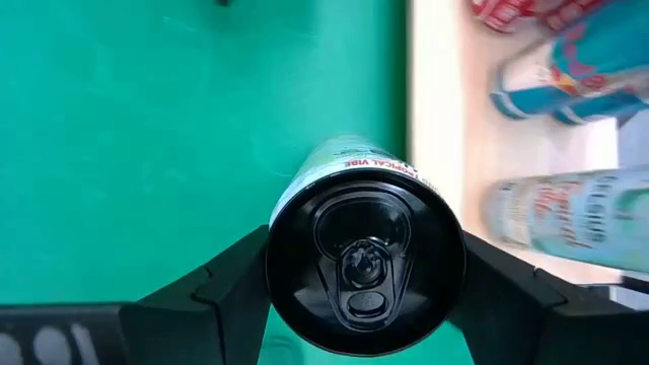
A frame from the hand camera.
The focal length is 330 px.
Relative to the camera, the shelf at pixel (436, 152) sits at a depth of 272 mm.
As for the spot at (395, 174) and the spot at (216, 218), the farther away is the spot at (216, 218).
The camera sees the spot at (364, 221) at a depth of 88 mm.
